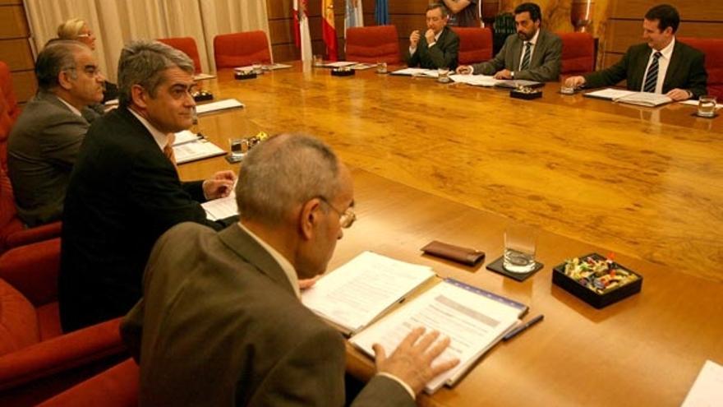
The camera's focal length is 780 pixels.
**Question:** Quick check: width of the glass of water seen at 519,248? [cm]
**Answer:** Looks like 6 centimetres.

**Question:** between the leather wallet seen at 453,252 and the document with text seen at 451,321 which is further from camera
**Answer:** It's the leather wallet.

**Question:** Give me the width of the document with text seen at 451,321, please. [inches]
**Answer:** The document with text seen at 451,321: about 7 inches.

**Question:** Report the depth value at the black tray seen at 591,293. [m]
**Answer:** Maybe 1.45 metres.

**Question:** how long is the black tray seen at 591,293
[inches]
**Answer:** Best guess, 6 inches.

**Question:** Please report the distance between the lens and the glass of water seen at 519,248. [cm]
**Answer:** It's 160 centimetres away.

